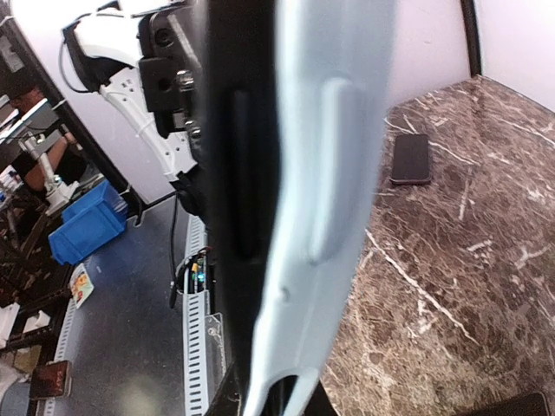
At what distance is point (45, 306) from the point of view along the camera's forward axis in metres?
0.609

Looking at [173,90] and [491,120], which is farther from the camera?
[491,120]

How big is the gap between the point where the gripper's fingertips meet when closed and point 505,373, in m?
0.301

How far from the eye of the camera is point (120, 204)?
2.448 feet

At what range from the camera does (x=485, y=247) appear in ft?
1.058

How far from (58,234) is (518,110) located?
1.138 metres

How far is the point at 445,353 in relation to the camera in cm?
26.2

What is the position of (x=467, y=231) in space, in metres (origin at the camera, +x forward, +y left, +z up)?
(0.351, -0.276, -0.032)

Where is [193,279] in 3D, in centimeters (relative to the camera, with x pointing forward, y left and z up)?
(49.6, 13.1, -12.3)

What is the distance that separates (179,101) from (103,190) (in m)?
0.696

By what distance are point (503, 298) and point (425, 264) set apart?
116 mm

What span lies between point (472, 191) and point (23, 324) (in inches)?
44.18

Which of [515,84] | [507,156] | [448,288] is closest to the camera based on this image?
[448,288]

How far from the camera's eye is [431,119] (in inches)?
21.85

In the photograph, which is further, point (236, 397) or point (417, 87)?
point (417, 87)

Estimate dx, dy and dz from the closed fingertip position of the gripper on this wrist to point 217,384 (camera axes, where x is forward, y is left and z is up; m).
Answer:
(0.245, 0.069, -0.178)

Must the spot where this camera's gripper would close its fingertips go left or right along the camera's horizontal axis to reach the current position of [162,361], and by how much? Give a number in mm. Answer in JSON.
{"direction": "left", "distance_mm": 164}

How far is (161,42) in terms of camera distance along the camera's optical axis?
0.102 m

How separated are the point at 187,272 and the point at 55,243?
17.48 inches

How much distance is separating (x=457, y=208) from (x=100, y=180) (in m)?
1.153

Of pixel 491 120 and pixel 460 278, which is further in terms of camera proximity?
pixel 491 120

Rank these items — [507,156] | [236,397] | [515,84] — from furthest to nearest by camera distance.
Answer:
[515,84] > [507,156] > [236,397]

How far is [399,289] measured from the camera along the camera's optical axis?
0.343 meters

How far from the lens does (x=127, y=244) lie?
669 mm

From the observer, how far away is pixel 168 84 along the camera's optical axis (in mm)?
118

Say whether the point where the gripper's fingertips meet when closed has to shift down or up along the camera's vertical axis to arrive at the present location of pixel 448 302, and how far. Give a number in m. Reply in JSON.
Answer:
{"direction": "down", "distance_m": 0.060}

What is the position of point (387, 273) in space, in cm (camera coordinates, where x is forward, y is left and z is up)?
(36.7, -15.6, -8.6)
